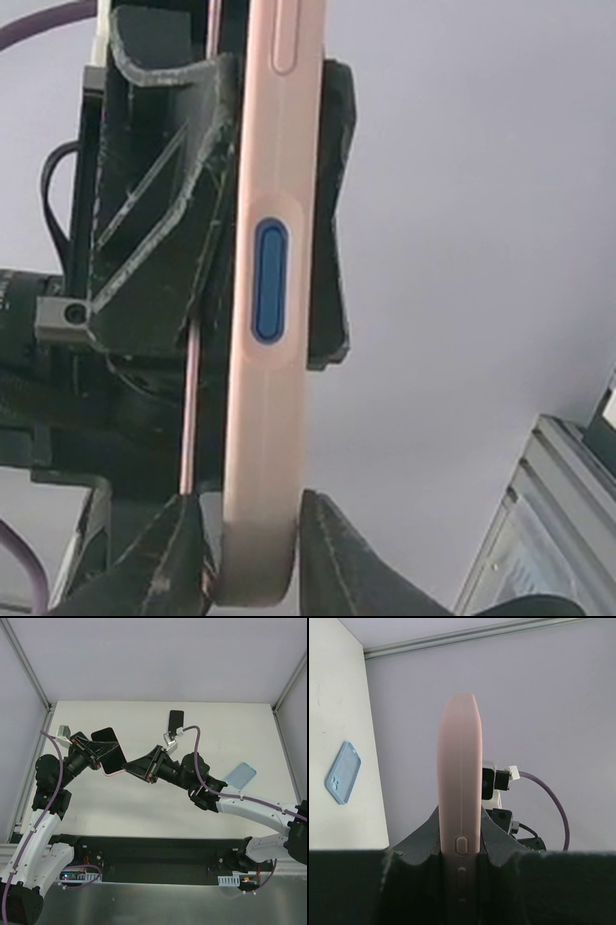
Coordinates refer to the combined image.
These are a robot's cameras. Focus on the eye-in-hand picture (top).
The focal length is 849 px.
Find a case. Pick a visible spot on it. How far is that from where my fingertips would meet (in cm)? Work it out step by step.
Where the fingertips would meet: pixel (250, 510), depth ≈ 14.9 cm
Case: pixel (272, 269), depth ≈ 12.7 cm
Ahead = object depth − fingertip depth = 12.7 − 14.9 = -2.2 cm
Right of the fingertips ≈ 0.3 cm
Down from the fingertips ≈ -3.9 cm
Straight-line distance = √(ahead² + right² + down²) = √((-2.2)² + 0.3² + (-3.9)²) = 4.5 cm
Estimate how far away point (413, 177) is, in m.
0.630
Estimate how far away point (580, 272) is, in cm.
66.9
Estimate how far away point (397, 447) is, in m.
0.731
